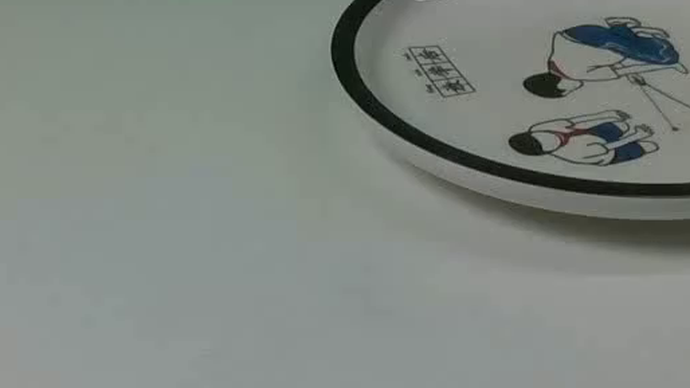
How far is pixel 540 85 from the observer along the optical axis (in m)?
0.45

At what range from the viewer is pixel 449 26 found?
1.571ft

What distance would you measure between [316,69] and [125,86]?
7.4 cm

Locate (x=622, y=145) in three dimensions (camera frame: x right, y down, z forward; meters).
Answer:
(0.090, -0.016, 0.413)

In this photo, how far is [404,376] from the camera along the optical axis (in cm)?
33.0

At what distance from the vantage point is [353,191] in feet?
1.32

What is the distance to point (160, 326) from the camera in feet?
1.13

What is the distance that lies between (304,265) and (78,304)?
0.07 meters

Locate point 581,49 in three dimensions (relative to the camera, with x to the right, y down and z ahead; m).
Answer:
(0.087, -0.054, 0.467)

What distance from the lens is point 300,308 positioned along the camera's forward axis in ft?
1.16

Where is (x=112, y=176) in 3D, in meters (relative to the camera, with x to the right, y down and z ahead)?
(-0.079, -0.006, 0.409)

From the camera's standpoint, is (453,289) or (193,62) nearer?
(453,289)

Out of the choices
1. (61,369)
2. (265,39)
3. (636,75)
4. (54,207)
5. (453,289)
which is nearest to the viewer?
(61,369)

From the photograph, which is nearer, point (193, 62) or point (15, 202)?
point (15, 202)

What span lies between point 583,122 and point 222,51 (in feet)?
0.48

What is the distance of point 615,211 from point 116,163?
167 mm

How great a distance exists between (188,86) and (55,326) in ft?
0.47

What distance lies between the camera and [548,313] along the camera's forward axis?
0.35 metres

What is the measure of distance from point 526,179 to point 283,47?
0.506ft

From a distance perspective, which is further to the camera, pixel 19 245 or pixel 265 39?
pixel 265 39

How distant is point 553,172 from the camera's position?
0.37m

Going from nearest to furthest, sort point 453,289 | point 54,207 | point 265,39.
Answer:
point 453,289
point 54,207
point 265,39

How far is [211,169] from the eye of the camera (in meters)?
0.41
